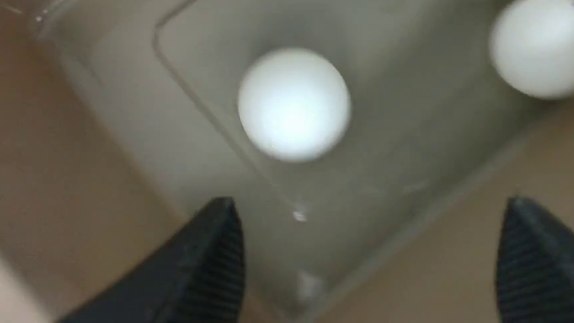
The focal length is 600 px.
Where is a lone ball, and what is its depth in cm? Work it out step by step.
Location: (293, 103)
Edge pixels: (253, 64), (334, 145)
Size in pixels = sqrt((334 - 253)**2 + (145 - 64)**2) = 115 px
Physical size ~ 4.0 cm
Depth = focal length * physical size / size in pixels = 600 * 4.0 / 115 = 20.9 cm
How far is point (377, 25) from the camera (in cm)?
23.7
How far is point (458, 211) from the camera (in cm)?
23.1
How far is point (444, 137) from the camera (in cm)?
23.5
